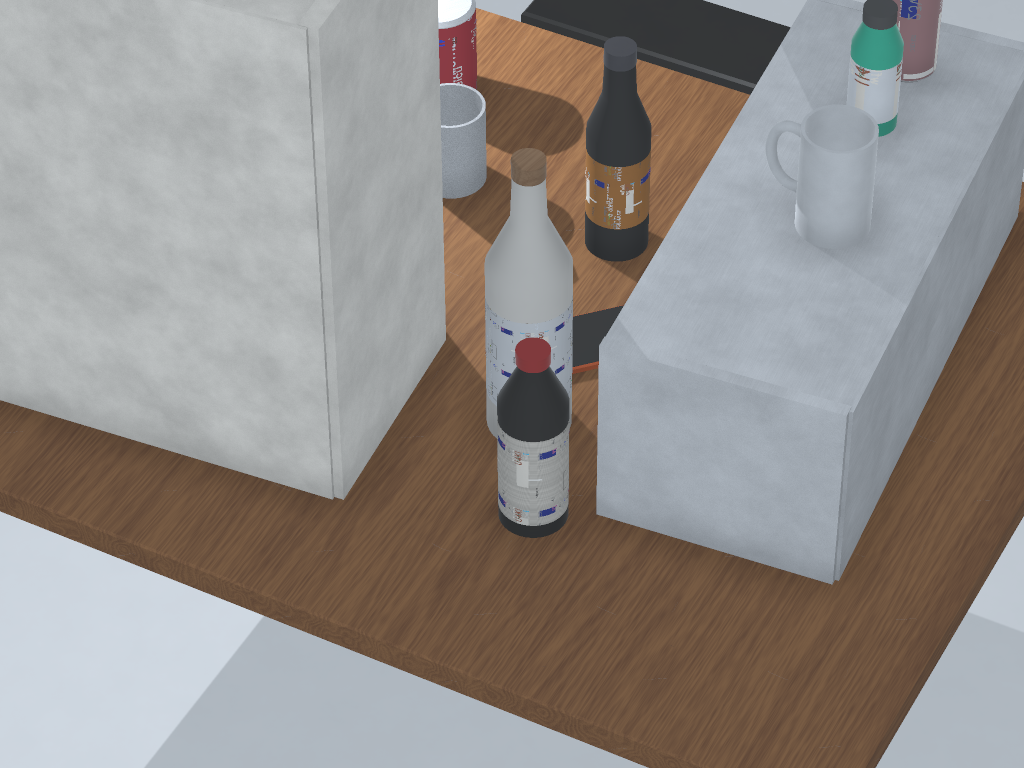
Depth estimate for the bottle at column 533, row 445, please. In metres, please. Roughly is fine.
2.9 metres
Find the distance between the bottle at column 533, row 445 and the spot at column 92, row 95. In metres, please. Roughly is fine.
0.5 metres
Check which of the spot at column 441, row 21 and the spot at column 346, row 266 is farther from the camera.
the spot at column 441, row 21
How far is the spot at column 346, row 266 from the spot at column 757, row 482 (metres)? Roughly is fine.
0.4 metres
